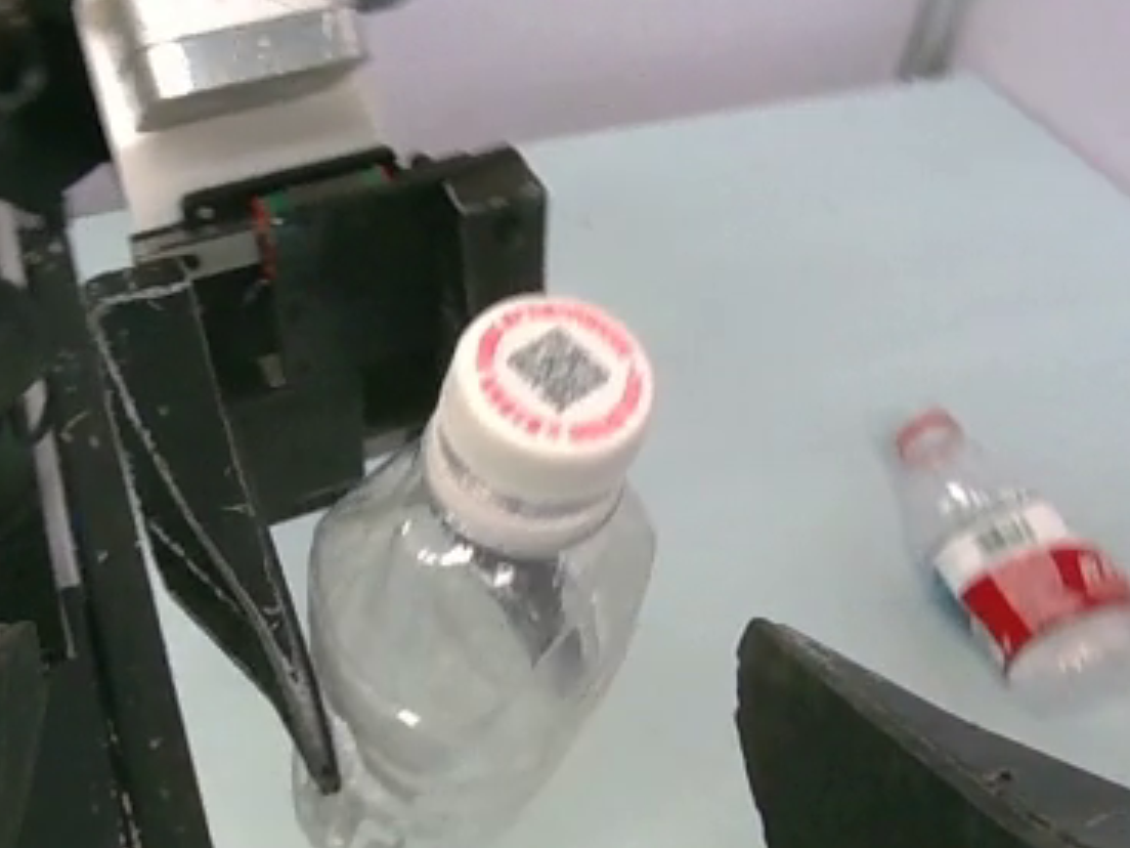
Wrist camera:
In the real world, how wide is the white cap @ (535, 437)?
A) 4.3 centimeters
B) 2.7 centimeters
B
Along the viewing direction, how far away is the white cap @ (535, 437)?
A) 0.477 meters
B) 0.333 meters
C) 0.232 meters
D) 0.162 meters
D
